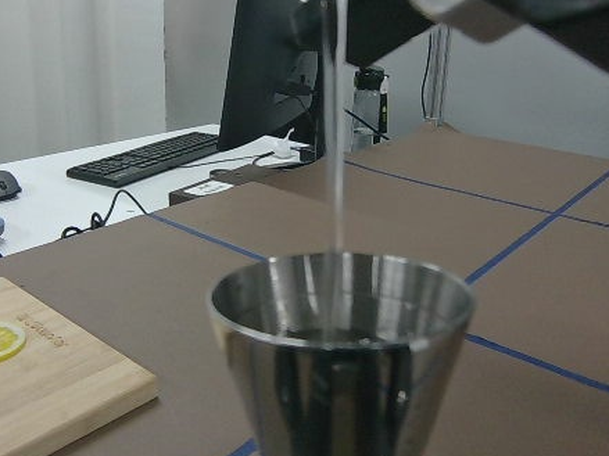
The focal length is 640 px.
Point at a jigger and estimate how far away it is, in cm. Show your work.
Pixel: (340, 370)
Edge pixels: (235, 381), (447, 381)
Span in pixels = 447 - 235 = 212 px
True span: about 5.1 cm
Depth = focal length * true span / span in pixels = 640 * 5.1 / 212 = 15.4 cm
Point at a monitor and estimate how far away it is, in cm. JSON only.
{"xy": [273, 81], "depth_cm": 115.3}
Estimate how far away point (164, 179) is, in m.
1.326
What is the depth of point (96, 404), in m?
0.437
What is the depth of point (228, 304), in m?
0.173
